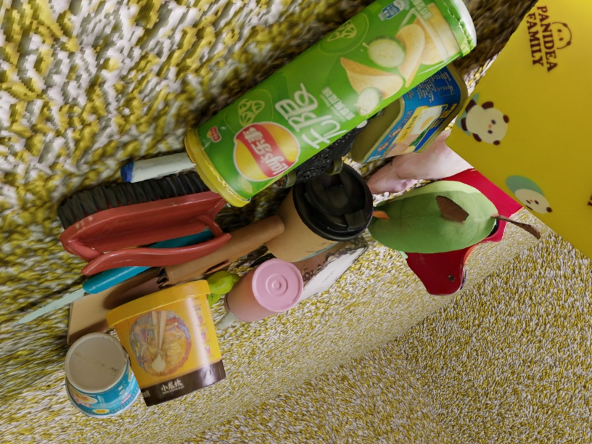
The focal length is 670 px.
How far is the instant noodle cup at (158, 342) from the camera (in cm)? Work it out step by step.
Edges: (108, 325), (209, 288)
Real size across the view ≈ 12.2 cm
Size in pixels = √((209 − 108)² + (325 − 288)²) = 108 px
Distance = focal length × real size ÷ size in pixels = 670 × 12.2 ÷ 108 = 75.7 cm
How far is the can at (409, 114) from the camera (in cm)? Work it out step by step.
Edges: (353, 161), (463, 81)
Real size across the view ≈ 12.8 cm
Size in pixels = √((463 − 353)² + (161 − 81)²) = 136 px
Distance = focal length × real size ÷ size in pixels = 670 × 12.8 ÷ 136 = 63.1 cm
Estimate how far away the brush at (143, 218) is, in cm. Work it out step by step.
Edges: (59, 236), (220, 210)
Real size across the view ≈ 13.4 cm
Size in pixels = √((220 − 59)² + (236 − 210)²) = 163 px
Distance = focal length × real size ÷ size in pixels = 670 × 13.4 ÷ 163 = 55.1 cm
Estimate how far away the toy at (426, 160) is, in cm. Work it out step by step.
Edges: (372, 193), (453, 151)
Real size across the view ≈ 11.3 cm
Size in pixels = √((453 − 372)² + (193 − 151)²) = 91 px
Distance = focal length × real size ÷ size in pixels = 670 × 11.3 ÷ 91 = 83.2 cm
